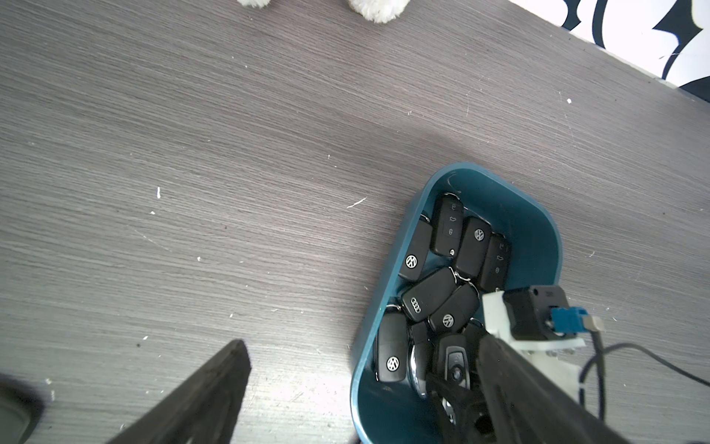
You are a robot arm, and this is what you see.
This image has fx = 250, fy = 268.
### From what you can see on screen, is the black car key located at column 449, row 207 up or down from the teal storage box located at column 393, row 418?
up

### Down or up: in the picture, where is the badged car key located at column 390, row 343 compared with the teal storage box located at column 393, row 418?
up

